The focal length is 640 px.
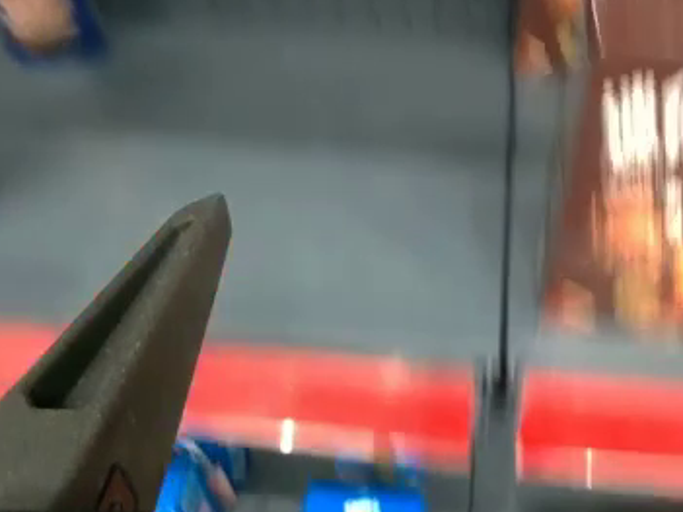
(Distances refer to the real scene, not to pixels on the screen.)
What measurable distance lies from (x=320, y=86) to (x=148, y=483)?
37.1 cm

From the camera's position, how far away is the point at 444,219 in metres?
0.339

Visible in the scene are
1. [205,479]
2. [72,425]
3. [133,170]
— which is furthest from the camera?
[205,479]

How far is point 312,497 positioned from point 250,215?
0.284 meters

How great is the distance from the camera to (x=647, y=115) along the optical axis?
0.650 ft

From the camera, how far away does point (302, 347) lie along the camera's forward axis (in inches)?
11.65

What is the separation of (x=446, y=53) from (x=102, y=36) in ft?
0.839

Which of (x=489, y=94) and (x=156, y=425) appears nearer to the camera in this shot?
(x=156, y=425)

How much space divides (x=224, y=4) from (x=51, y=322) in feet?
1.021

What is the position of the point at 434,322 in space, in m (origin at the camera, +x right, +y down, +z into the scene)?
(0.044, 0.031, 0.295)

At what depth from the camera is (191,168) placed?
0.388 meters

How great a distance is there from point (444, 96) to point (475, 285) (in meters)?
0.161

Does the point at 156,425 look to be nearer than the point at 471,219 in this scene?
Yes

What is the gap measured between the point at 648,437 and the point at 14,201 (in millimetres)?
353

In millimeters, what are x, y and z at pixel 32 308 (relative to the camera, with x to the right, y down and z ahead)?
(-145, 24, 326)

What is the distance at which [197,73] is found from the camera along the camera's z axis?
1.500ft

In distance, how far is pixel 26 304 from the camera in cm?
32.8

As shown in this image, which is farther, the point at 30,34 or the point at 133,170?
the point at 30,34

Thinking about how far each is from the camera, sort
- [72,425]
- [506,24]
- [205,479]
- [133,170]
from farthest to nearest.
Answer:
[205,479] → [506,24] → [133,170] → [72,425]

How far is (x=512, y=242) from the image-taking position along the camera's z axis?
32.3 centimetres

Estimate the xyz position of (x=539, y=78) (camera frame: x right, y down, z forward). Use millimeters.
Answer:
(136, -122, 418)

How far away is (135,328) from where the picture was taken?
0.094 metres

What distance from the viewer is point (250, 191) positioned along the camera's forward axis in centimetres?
36.9
